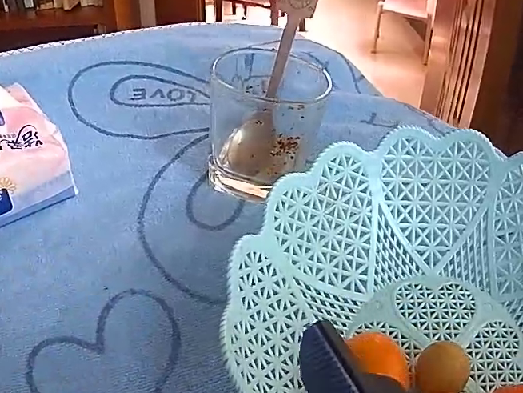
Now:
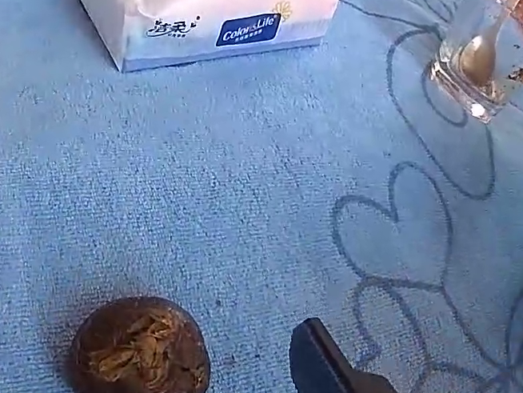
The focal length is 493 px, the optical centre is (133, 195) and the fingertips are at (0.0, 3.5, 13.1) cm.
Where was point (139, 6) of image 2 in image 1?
out of view
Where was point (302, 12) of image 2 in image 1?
[27, 180]
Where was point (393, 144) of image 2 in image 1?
[118, 276]
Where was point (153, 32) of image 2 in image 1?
out of view
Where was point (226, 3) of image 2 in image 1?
out of view
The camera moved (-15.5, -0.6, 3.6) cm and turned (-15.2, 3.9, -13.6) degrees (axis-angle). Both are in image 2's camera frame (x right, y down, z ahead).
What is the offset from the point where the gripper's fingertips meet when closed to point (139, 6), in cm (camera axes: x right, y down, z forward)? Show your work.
Match in image 1: out of view, so can't triangulate
Depth: about 19.5 cm
Right of the camera: about 0.2 cm
Down from the camera: about -7.9 cm
From the fingertips = (right, down, depth) - fingertips = (0.2, -7.9, 19.5) - (0.0, 3.5, 13.1) = (0.2, -11.4, 6.4) cm
Between the fingers? no
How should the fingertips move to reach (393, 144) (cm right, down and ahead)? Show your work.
Match in image 1: (118, 276)
Lens distortion: too large to triangulate
Depth: about 22.0 cm
Right of the camera: about 12.9 cm
Down from the camera: about -2.5 cm
From the fingertips = (right, down, depth) - fingertips = (12.9, -2.5, 22.0) - (0.0, 3.5, 13.1) = (12.9, -6.0, 8.9) cm
Between the fingers? no
